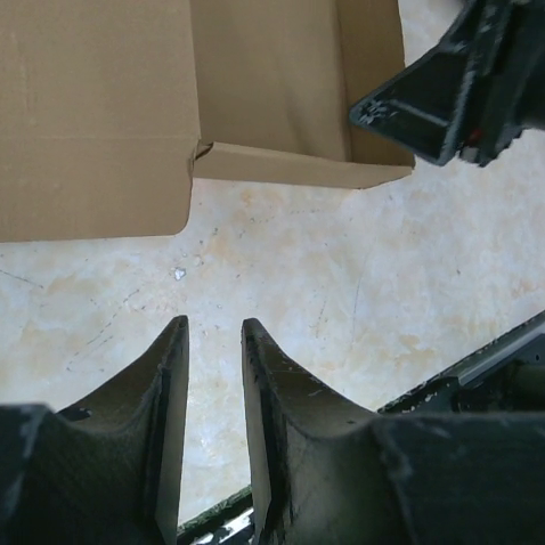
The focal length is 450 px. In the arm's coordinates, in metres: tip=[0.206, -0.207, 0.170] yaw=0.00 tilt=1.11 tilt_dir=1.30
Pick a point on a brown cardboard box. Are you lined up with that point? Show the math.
Brown cardboard box: at (21, 118)
Spot straight below the gripper: (111, 338)
Gap right in the picture: about -0.064 m
Gap up in the picture: about 0.115 m
Picture right, in the arm's axes = (cos(yaw), sin(yaw)) = (cos(0.00), sin(0.00)) = (1.000, 0.000)
Picture up, in the arm's axes = (-sin(yaw), cos(yaw)) = (0.000, 1.000)
Move = gap right * picture right + gap up * picture up = -0.064 * (1.000, 0.000) + 0.115 * (0.000, 1.000) = (-0.064, 0.115) m
New position = tip + move = (0.206, -0.207) + (-0.064, 0.115) = (0.142, -0.092) m
Length of the move = sqrt((-0.064)^2 + 0.115^2) = 0.132 m
Lined up (within 0.02 m)? 0.132 >= 0.02, so no
